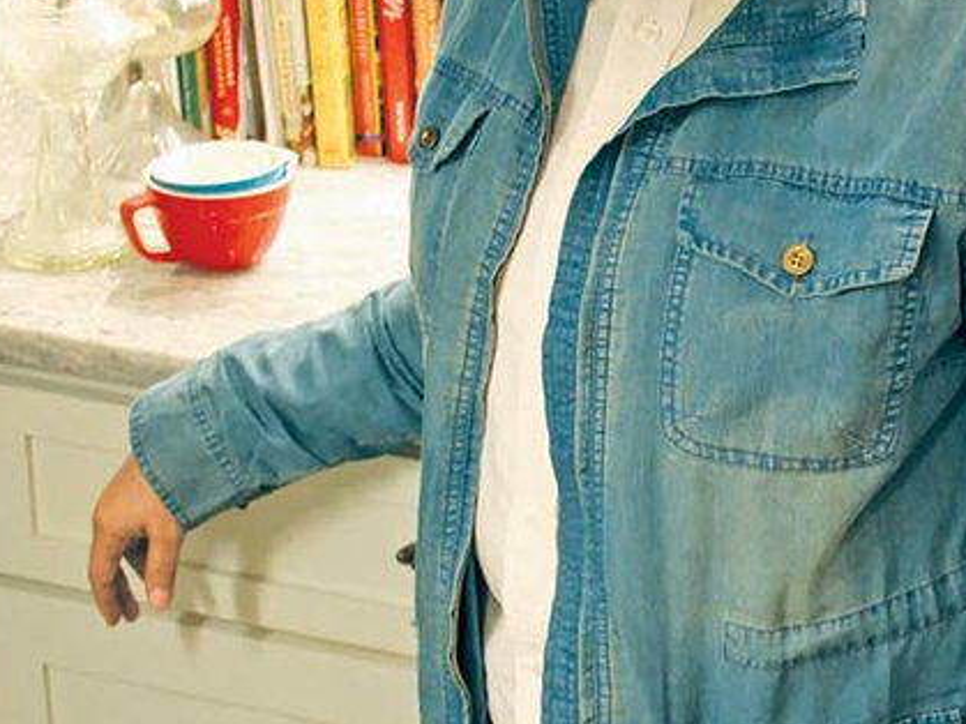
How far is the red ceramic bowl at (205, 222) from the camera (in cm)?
196.5
